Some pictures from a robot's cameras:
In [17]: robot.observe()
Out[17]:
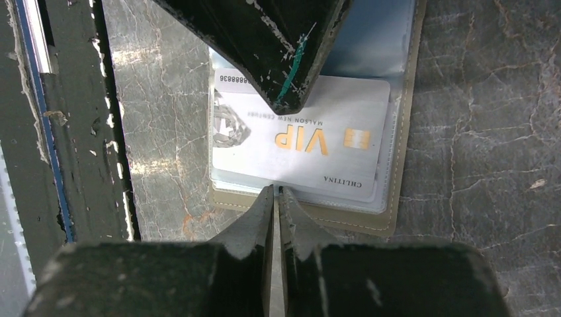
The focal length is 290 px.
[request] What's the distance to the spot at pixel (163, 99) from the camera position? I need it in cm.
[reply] Depth: 17.4 cm.
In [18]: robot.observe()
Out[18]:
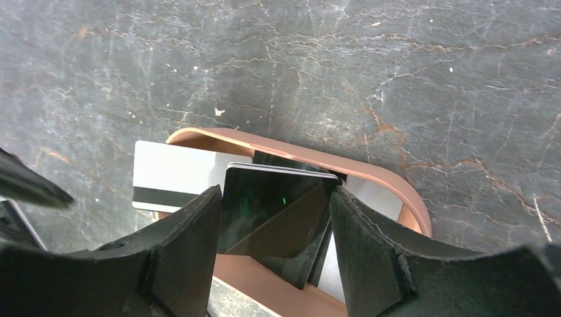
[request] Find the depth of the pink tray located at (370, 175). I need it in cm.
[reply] The pink tray located at (370, 175) sits about 14.0 cm away.
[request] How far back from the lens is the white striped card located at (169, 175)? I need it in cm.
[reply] Roughly 21.4 cm.
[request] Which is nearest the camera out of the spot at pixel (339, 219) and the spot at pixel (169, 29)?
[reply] The spot at pixel (339, 219) is nearer the lens.
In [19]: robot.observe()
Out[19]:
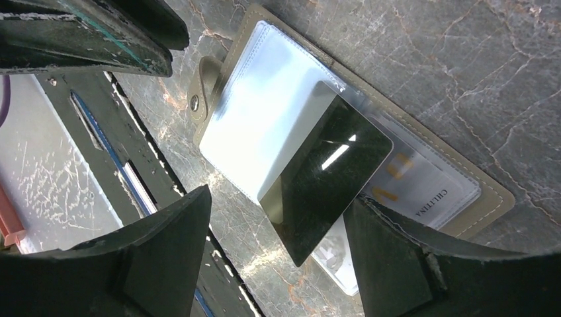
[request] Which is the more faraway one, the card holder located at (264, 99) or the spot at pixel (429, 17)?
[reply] The card holder located at (264, 99), I'd say.
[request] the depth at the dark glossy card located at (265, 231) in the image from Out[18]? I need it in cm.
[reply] The depth is 16.7 cm.
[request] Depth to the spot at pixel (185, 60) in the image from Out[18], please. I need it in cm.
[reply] It's 25.3 cm away.
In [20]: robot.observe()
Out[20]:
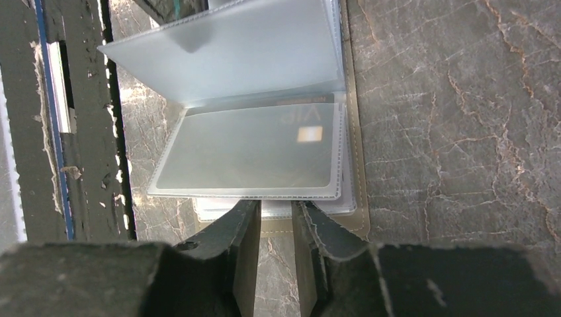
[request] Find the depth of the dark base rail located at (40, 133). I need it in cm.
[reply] Roughly 22.8 cm.
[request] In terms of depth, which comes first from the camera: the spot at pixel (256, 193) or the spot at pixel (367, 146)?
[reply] The nearer one is the spot at pixel (256, 193).
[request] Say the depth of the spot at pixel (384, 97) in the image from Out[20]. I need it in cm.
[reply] The spot at pixel (384, 97) in the image from Out[20] sits about 14.3 cm away.
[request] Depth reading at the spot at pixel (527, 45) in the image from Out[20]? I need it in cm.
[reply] The camera is 12.2 cm from the spot at pixel (527, 45) in the image from Out[20].
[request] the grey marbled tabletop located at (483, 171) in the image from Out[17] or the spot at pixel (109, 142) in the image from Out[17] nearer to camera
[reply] Going with the grey marbled tabletop located at (483, 171) in the image from Out[17].
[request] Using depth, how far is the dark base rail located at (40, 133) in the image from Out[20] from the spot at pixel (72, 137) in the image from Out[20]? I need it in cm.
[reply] Looks like 3.2 cm.
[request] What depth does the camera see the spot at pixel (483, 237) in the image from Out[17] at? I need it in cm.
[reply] Around 13.3 cm.
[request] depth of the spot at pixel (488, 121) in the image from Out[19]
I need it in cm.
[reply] Its depth is about 11.9 cm.
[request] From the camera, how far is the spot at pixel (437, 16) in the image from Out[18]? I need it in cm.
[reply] It's roughly 15.4 cm from the lens.
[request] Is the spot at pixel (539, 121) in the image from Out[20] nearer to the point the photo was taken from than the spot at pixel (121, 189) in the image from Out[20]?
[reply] yes
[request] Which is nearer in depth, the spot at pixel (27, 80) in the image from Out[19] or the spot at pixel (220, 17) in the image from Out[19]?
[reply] It looks like the spot at pixel (220, 17) in the image from Out[19] is nearer.
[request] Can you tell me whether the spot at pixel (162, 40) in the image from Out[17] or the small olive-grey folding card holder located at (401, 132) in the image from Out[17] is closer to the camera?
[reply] The small olive-grey folding card holder located at (401, 132) in the image from Out[17] is in front.
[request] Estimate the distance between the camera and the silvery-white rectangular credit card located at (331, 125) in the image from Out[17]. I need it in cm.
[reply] Its depth is about 14.1 cm.
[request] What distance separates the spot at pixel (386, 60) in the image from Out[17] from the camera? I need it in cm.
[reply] That's 13.2 cm.
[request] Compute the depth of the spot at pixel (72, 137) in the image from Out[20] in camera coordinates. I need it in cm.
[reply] Somewhere near 22.1 cm.
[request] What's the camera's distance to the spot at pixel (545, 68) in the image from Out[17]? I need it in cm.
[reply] It's about 11.5 cm away.
